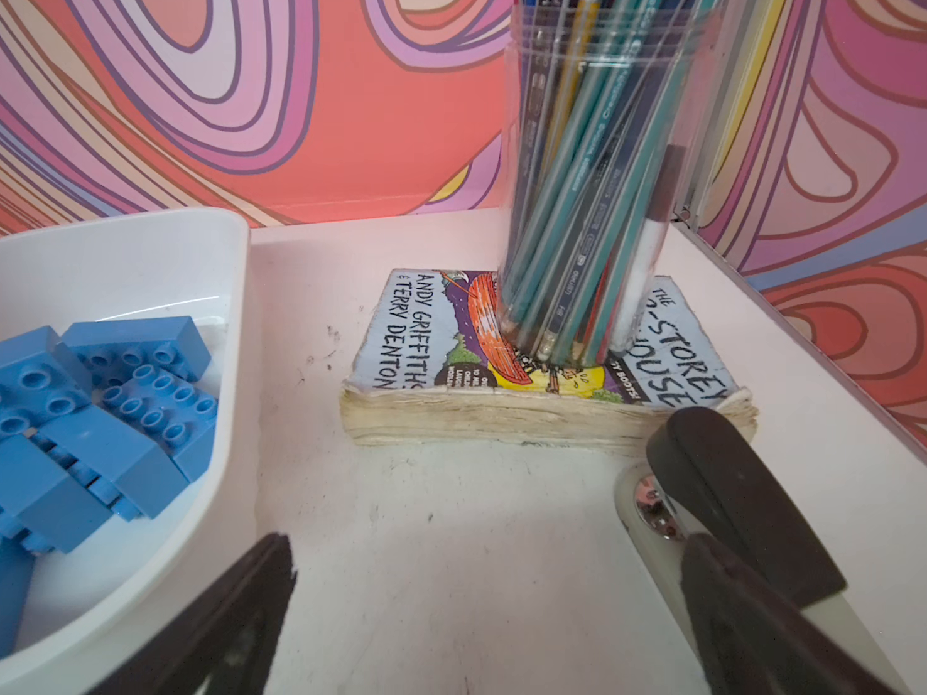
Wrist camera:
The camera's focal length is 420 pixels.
<question>What's the approach distance from the fingertips to the white container near <146, 264>?</question>
<answer>0.206 meters</answer>
<question>left or right to line up w/ the white container near <146, 264>?</question>
<answer>Left</answer>
